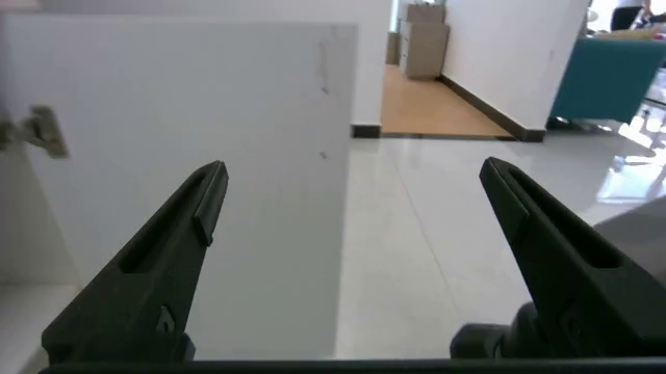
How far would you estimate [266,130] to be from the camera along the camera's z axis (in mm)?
427

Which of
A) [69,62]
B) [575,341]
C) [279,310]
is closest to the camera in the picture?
[575,341]

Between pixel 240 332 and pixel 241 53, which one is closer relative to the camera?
pixel 241 53

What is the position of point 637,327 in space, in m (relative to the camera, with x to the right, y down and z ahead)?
(0.058, 0.025, 0.065)

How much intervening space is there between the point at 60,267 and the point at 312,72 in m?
0.41

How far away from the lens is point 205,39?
14.76 inches

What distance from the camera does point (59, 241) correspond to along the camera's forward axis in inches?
17.17

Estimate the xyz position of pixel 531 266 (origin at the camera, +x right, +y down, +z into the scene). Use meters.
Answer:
(0.059, 0.021, 0.100)

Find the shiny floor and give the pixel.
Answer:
[469, 239]

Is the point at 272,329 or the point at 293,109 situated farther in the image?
the point at 272,329

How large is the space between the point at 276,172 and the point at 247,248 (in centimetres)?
12.5

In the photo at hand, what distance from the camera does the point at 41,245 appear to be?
43.5 cm

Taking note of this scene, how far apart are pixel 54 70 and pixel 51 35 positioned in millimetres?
33

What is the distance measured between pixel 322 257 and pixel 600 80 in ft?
7.90

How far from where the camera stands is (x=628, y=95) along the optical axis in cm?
213.5

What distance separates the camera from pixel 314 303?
570 mm

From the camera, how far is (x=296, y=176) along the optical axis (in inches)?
18.11

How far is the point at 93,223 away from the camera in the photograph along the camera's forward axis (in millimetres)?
435
